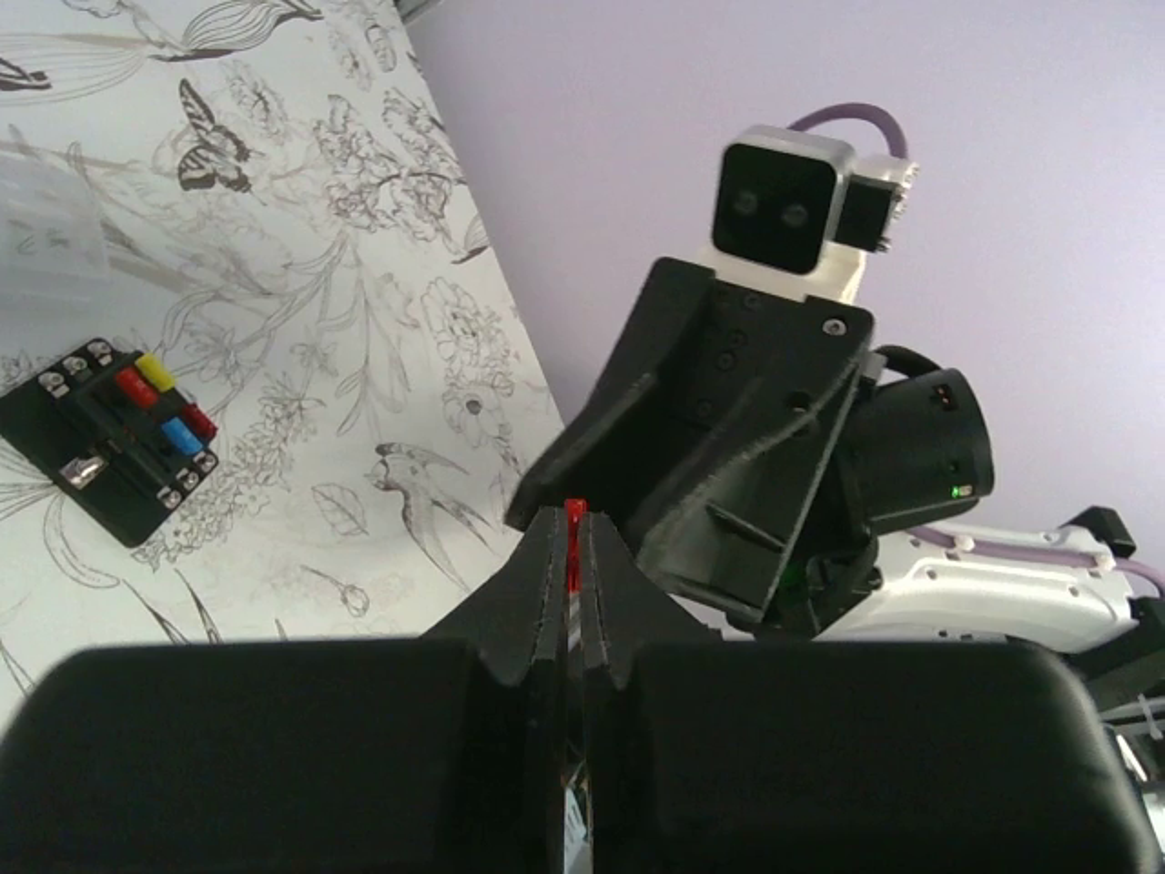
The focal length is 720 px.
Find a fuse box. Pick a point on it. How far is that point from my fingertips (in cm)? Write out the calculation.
Where the fingertips would meet: at (553, 525), depth ≈ 15.0 cm
Fuse box: at (115, 439), depth ≈ 32.3 cm
Forward = object depth - fingertip depth = 32.3 - 15.0 = 17.3 cm
Right of the fingertips ≈ -20.8 cm
Down from the fingertips ≈ -1.8 cm
Straight-line distance = √(forward² + right² + down²) = √(17.3² + (-20.8)² + (-1.8)²) = 27.1 cm
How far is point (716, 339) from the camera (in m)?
0.230
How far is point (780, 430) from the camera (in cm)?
19.1
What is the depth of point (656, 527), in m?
0.156
